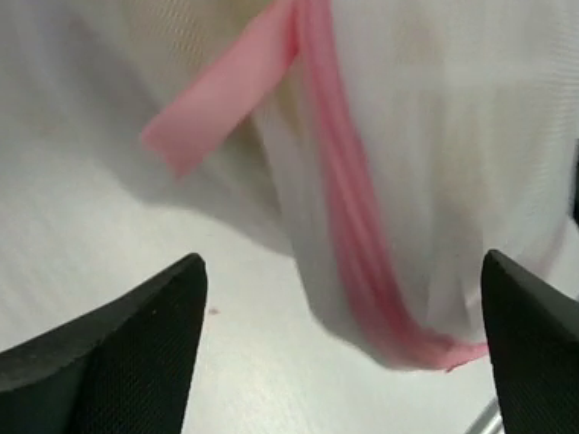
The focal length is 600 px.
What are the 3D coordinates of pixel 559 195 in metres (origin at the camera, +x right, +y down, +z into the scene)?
(0.092, -0.007, 0.194)

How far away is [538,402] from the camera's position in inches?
4.07

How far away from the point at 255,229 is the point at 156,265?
41mm

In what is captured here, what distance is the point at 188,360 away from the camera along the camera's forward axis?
136mm

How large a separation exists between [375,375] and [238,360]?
0.09 meters

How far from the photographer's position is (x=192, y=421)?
243 millimetres

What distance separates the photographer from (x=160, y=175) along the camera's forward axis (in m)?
0.20

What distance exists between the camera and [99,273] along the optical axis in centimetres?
20.2

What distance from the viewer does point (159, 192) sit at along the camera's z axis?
206 mm

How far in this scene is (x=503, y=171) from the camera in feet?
0.57

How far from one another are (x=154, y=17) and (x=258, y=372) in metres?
0.15

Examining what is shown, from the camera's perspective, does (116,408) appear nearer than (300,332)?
Yes

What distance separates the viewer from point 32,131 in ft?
0.58

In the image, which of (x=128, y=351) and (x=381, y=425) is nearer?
(x=128, y=351)

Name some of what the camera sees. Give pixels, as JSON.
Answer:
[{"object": "laundry bag", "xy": [444, 81]}]

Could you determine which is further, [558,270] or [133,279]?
[558,270]

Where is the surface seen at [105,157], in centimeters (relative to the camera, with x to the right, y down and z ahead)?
(-5.7, -1.9, 19.2)
